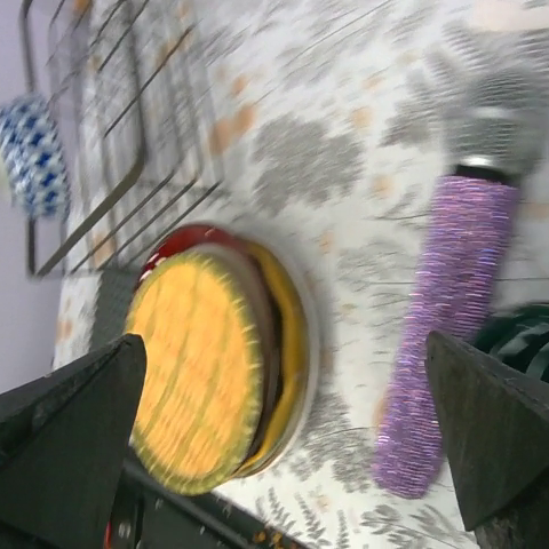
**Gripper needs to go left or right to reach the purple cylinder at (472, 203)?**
Right

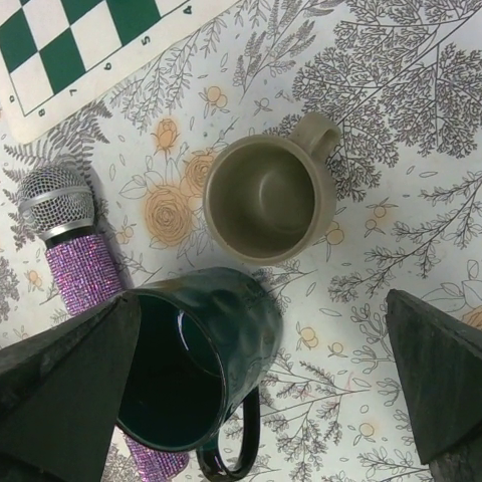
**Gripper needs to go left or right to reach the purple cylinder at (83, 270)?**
Left

